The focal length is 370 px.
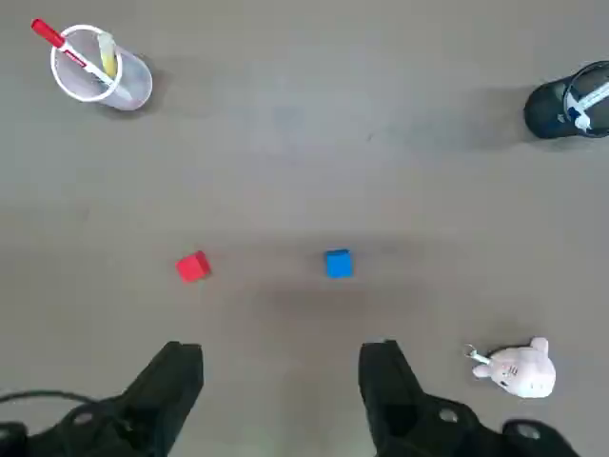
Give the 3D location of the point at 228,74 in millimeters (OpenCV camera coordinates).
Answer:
(-117, -235, 545)

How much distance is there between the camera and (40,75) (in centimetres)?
55.0

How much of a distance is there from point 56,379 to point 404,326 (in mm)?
601

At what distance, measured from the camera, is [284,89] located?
547 millimetres

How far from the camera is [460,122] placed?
54.9 cm

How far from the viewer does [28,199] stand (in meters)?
0.58

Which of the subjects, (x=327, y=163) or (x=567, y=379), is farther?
(x=567, y=379)

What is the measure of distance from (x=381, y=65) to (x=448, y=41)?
102 millimetres

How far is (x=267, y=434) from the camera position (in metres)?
0.64

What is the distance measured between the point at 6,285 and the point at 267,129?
504 millimetres

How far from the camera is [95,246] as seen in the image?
591 mm

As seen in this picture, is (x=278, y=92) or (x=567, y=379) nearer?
(x=278, y=92)

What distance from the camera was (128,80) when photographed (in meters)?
0.48

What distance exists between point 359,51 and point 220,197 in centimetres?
30.1

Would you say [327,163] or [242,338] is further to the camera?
[242,338]

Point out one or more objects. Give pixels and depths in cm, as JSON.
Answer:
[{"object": "blue block", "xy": [338, 263], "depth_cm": 55.3}, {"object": "red block", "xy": [192, 267], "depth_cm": 55.6}]

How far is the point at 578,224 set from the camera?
22.41 inches

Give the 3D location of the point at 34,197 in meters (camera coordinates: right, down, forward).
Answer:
(-0.434, -0.056, 0.580)
